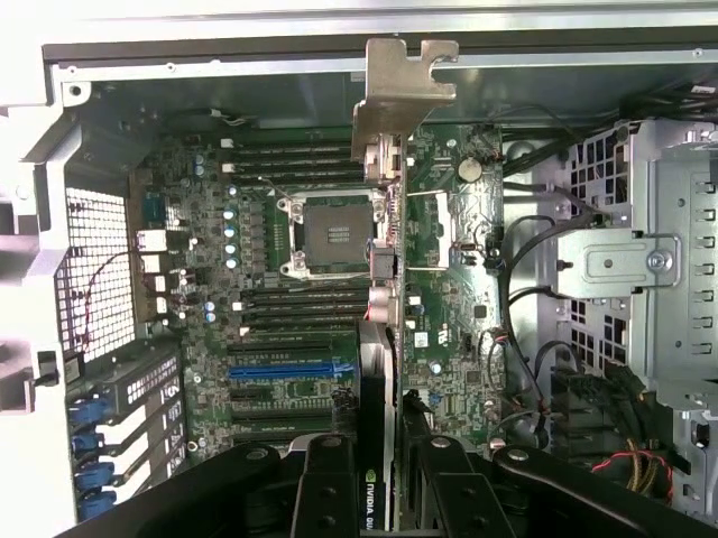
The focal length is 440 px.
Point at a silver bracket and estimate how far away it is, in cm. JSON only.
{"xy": [609, 262], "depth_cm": 30.5}
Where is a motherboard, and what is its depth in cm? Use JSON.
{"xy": [283, 226], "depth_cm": 37.9}
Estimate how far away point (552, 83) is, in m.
0.266
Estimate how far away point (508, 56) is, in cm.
22.7
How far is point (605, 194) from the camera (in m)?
0.337
